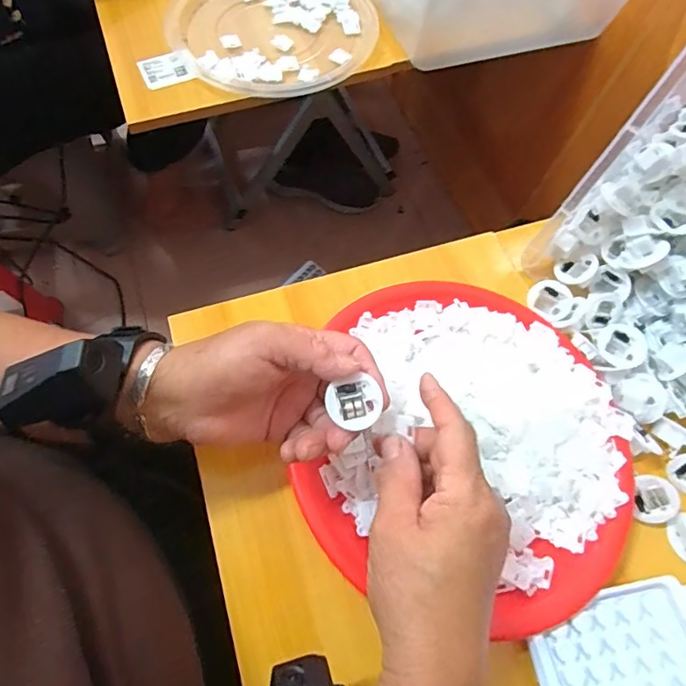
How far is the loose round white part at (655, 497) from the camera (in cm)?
34.3
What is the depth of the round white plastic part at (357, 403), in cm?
30.2
